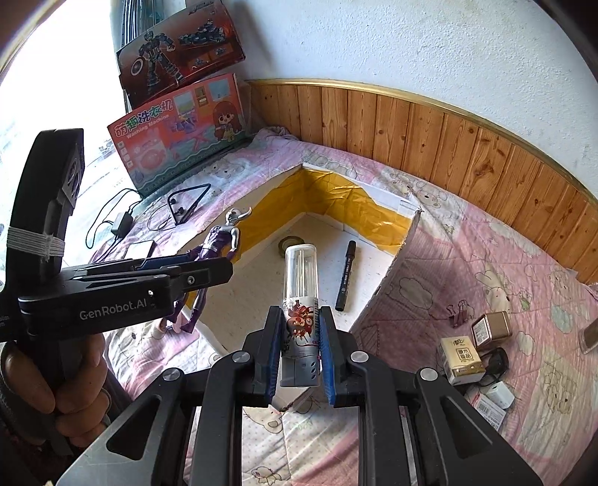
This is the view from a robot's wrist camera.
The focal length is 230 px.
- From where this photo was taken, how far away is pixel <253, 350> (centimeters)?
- Estimated at 8.5 centimeters.
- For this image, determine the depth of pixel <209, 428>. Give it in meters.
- 0.044 meters, roughly.
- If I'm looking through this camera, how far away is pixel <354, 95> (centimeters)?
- About 50.6 centimeters from the camera.
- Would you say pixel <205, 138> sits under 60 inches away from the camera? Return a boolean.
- True
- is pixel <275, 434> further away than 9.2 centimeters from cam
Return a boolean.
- True
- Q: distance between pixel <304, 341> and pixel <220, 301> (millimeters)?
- Roughly 275 millimeters in a straight line.
